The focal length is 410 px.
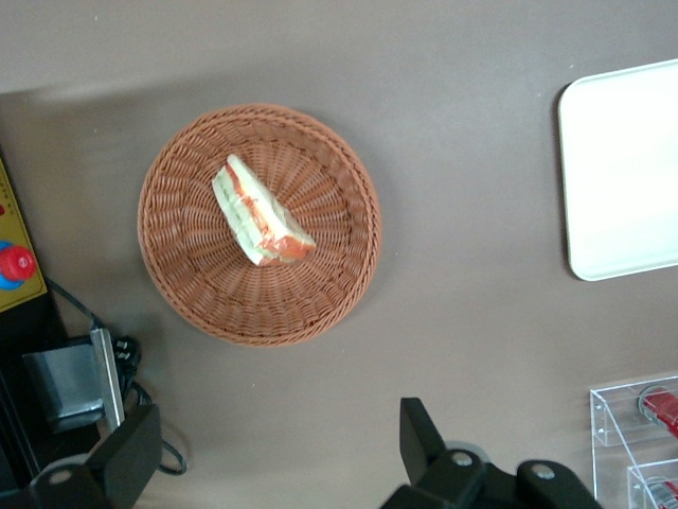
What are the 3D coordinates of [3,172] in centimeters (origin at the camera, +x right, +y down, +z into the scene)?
(-41.6, -10.8, 50.3)

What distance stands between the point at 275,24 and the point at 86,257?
387 mm

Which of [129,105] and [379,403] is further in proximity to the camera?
[379,403]

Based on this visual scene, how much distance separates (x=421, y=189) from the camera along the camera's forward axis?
53.9cm

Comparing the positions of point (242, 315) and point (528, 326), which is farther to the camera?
point (528, 326)

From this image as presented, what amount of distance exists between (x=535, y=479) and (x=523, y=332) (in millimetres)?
538

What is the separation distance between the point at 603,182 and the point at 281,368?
50.5 cm

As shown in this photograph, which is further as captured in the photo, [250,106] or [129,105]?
[129,105]

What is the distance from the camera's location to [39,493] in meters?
0.094

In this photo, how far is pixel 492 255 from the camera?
22.05 inches

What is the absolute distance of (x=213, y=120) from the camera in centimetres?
46.1

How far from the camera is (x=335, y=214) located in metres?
0.532

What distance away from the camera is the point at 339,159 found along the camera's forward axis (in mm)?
481

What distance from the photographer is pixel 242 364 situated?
58.4 cm

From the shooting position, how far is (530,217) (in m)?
0.550

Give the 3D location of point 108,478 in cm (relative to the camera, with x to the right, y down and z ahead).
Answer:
(-6.3, 5.9, 10.9)

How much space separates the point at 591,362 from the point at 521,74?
415mm
